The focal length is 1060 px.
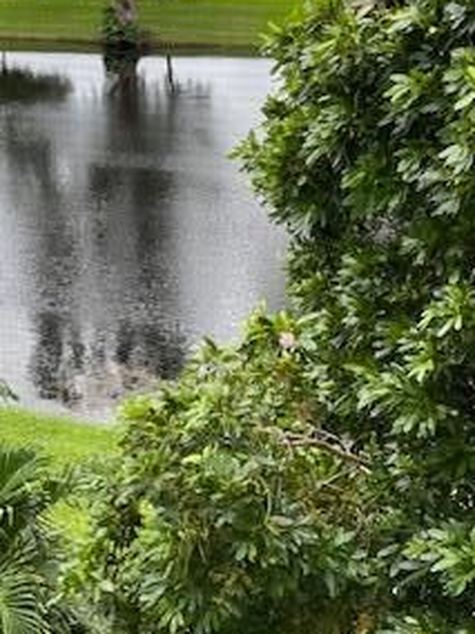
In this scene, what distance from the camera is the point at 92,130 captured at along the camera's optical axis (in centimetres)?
1686

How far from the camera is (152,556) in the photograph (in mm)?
2159

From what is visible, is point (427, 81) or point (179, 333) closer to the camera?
point (427, 81)

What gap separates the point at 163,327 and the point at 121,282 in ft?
4.01

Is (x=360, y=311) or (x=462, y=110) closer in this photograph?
(x=462, y=110)

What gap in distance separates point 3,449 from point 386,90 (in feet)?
7.80

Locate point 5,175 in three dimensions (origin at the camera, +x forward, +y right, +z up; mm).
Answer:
(14199, -3167, 1935)

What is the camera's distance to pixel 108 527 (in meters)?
2.47

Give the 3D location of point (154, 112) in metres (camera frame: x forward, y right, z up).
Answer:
(18.25, -1.44, 3.55)

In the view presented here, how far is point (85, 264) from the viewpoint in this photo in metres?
10.8

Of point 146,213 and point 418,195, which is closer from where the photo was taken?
point 418,195

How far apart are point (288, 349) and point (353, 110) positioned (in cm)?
65

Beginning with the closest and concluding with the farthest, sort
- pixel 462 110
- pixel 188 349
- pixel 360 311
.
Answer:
pixel 462 110 < pixel 360 311 < pixel 188 349

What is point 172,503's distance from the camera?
217 centimetres

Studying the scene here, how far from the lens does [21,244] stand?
11413 mm

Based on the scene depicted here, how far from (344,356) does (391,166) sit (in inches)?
18.8

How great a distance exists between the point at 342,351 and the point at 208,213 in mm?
10132

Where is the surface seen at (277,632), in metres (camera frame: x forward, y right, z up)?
(2.37, 0.09, -0.69)

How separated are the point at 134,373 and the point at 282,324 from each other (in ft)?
18.8

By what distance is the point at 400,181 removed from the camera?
2282 millimetres

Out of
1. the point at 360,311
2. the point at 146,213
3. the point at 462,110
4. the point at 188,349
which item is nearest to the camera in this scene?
the point at 462,110

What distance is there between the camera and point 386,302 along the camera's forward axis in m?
2.45

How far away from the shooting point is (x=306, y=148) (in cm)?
244
